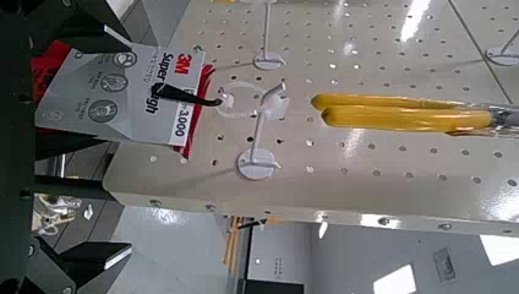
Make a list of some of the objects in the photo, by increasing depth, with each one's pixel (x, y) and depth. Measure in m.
yellow handled pliers: [338, 110]; 0.141 m
white pegboard hook: [256, 163]; 0.236 m
white pegboard hook: [504, 56]; 0.317 m
white pegboard hook: [267, 60]; 0.320 m

